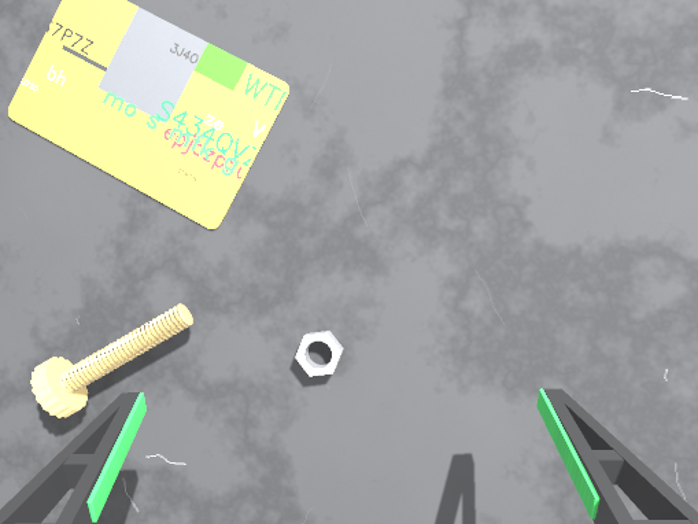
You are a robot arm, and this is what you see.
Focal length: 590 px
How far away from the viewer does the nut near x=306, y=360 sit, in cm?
18.6
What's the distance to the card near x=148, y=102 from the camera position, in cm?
19.7
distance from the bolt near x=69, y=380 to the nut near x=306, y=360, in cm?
7.6
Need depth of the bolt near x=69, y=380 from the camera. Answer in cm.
18.6
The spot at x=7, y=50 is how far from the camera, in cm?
20.2
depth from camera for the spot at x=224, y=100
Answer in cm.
19.4
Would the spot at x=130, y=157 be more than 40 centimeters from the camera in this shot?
No.
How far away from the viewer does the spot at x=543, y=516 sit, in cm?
18.5
